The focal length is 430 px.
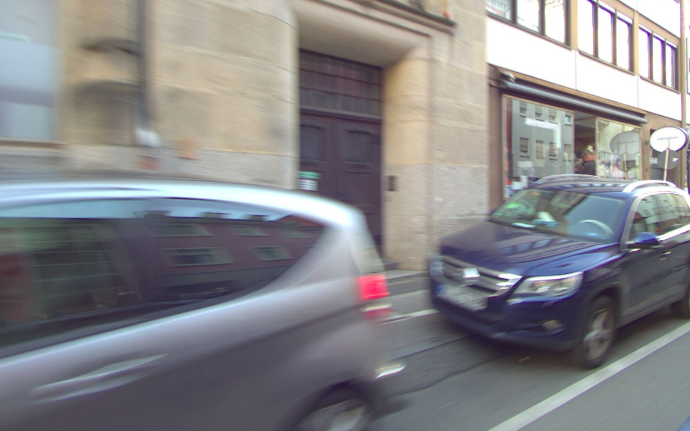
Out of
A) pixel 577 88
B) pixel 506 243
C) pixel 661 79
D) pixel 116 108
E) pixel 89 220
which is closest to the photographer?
pixel 89 220

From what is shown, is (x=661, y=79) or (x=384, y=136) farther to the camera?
(x=661, y=79)

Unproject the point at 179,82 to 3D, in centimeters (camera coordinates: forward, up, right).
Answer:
(483, 143, -183)

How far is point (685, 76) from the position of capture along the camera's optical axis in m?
14.9

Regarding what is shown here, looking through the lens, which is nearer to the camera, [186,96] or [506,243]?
[506,243]

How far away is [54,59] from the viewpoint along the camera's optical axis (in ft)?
16.3

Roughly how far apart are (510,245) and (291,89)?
3.38 metres

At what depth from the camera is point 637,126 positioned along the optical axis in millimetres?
13027

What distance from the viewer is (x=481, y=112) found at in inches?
306

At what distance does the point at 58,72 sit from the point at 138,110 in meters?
1.20

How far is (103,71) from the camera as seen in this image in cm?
463

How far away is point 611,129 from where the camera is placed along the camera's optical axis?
1390cm

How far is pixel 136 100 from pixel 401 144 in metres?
4.11

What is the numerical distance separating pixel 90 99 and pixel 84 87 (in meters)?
0.15

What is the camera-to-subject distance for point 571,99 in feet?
33.1

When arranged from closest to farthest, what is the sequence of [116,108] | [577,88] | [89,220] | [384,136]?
[89,220] → [116,108] → [384,136] → [577,88]

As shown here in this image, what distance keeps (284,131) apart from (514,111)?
8.23 metres

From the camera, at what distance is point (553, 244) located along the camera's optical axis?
3.97 m

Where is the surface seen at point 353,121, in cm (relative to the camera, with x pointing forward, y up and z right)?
(719, 153, 14)

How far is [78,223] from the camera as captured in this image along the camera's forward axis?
1.64 meters

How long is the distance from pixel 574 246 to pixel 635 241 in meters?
0.74

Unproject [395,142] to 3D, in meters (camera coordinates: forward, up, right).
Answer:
(7.30, 1.20, 0.89)

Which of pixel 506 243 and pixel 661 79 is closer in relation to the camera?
pixel 506 243
